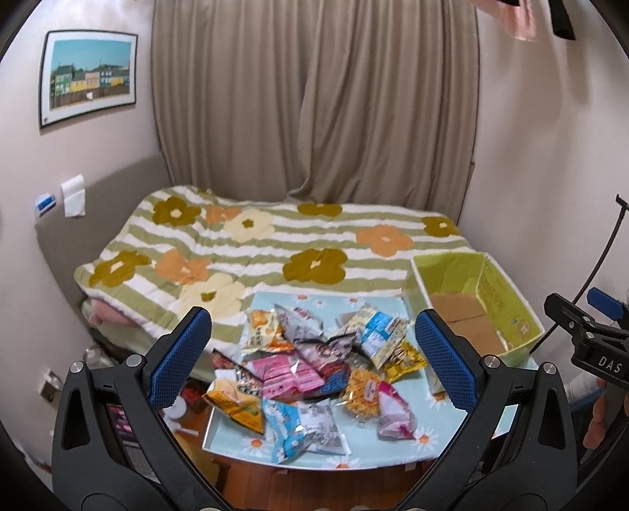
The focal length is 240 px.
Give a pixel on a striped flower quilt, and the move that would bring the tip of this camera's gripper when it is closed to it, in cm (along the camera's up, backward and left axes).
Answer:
(275, 252), offset (-1.4, -102.5, 19.0)

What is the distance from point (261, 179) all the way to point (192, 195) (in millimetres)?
495

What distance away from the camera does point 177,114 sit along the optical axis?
1.163 m

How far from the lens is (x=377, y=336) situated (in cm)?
43.0

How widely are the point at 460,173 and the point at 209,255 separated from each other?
148.0 centimetres

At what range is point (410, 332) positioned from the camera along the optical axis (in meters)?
0.521

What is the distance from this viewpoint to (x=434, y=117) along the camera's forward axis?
3.546ft

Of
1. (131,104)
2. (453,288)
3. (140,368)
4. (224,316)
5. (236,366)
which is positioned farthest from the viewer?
(131,104)

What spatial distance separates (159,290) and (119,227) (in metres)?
0.584

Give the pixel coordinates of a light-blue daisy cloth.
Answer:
(417, 440)

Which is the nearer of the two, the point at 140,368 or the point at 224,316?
the point at 140,368

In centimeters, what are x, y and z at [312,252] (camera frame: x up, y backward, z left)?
(-5.2, -115.4, 1.3)

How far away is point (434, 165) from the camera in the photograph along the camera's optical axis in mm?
1306

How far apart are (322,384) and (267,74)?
1342mm

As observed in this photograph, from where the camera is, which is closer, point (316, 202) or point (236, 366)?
point (236, 366)

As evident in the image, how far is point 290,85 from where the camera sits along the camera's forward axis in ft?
3.593

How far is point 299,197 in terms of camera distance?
1.520 meters

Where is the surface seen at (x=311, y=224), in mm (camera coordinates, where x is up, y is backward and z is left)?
(102, -1391, 25)

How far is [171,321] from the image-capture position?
2.431ft
